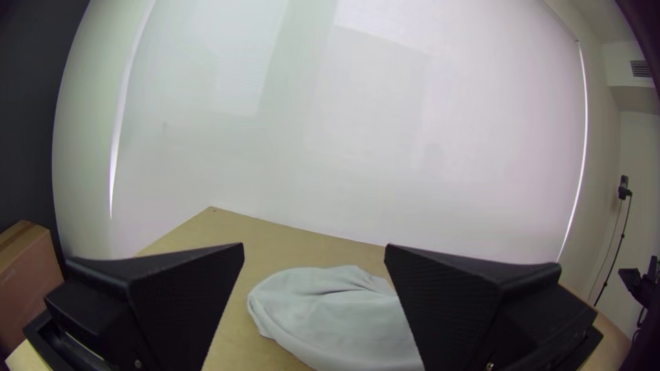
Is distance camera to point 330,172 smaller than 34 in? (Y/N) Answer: Y
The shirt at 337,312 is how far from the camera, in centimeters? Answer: The camera is 28 cm from the shirt at 337,312.
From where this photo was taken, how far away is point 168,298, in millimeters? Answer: The depth is 50 mm.
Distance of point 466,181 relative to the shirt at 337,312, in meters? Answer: Close to 0.51 m.
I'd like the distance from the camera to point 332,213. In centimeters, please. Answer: Point 332,213 sits about 57 cm away.
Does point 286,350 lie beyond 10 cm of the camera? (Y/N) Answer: Y
